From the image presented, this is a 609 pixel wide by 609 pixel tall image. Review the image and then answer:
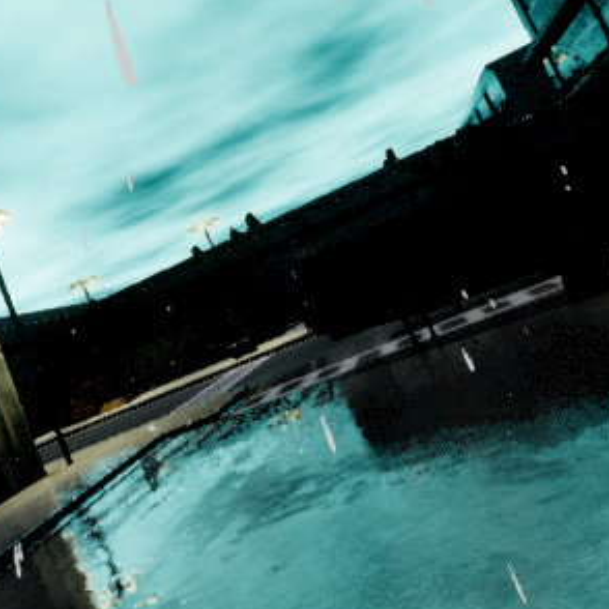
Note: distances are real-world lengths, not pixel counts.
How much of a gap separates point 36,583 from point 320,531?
5.79 m

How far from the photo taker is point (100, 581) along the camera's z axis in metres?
9.91

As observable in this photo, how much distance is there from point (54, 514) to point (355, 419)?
740 centimetres

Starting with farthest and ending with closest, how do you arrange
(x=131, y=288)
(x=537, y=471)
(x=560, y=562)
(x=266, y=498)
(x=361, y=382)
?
(x=131, y=288) → (x=361, y=382) → (x=266, y=498) → (x=537, y=471) → (x=560, y=562)

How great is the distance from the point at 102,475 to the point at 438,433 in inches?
435

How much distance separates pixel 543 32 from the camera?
29825mm

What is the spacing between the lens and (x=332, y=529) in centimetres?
841

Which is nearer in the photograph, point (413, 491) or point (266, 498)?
point (413, 491)

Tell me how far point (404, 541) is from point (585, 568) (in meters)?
2.05

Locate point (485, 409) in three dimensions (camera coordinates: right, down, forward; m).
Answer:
(2.66, 1.55, 10.96)

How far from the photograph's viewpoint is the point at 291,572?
7593mm

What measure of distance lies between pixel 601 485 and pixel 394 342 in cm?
1634

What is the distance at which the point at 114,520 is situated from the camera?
1346cm

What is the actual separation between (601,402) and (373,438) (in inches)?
152

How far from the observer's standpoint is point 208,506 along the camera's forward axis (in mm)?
11720

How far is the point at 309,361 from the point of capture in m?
28.5

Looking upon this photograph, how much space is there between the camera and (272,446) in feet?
47.7

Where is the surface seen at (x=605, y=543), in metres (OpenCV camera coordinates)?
(2.29, 1.84, 5.85)

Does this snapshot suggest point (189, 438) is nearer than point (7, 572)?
No

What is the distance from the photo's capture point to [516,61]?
66.2 metres

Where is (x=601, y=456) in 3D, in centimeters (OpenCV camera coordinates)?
(295, 151, 754)

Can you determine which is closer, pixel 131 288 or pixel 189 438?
pixel 189 438

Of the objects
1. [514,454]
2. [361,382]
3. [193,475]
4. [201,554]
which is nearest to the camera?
[514,454]
